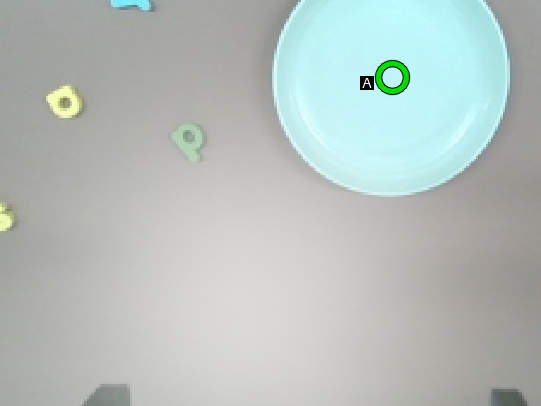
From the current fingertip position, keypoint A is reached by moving 4.6 centimetres right, 10.7 centimetres up and 37.9 centimetres forward.
